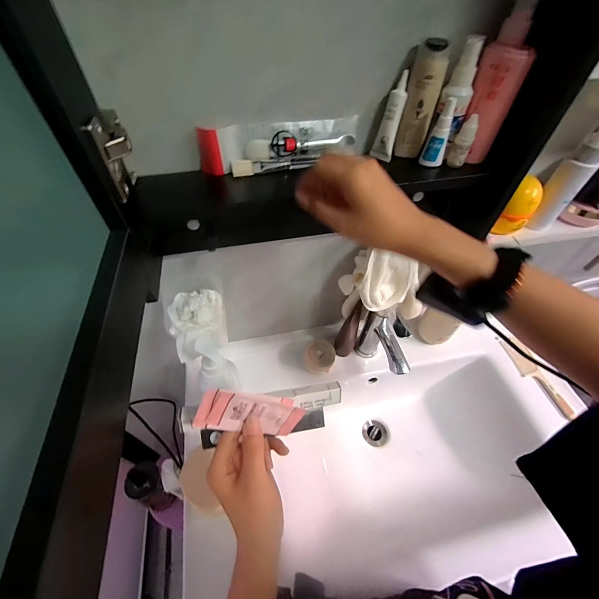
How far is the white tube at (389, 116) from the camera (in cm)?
35.9
